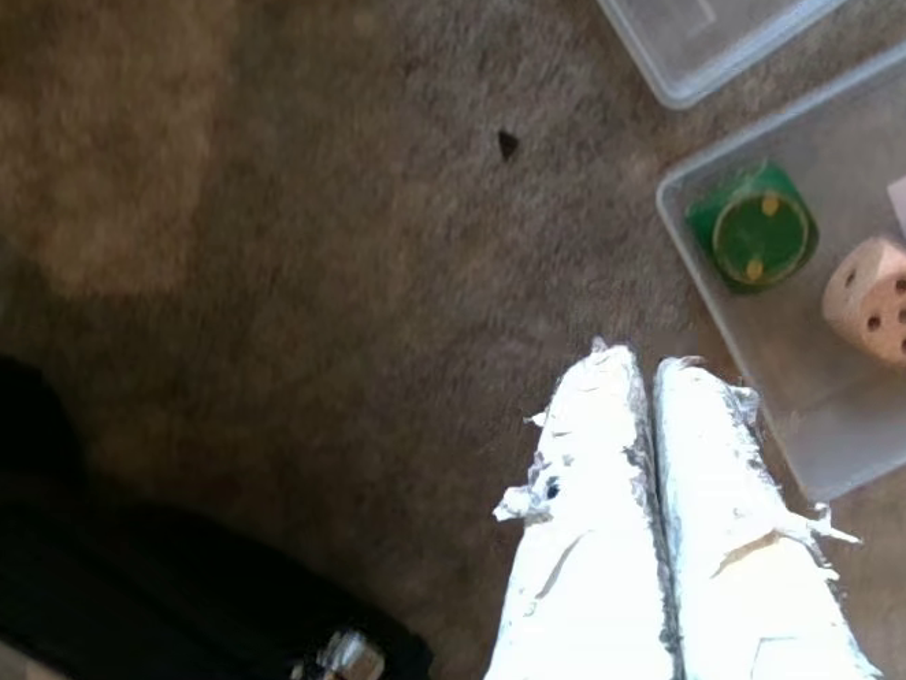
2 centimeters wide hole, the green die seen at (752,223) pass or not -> No.
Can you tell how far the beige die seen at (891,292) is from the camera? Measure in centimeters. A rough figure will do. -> The beige die seen at (891,292) sits about 42 centimeters away.
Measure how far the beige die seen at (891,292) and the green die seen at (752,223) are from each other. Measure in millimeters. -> About 76 millimeters apart.
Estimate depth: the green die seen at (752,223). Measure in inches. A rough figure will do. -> Its depth is about 16 inches.
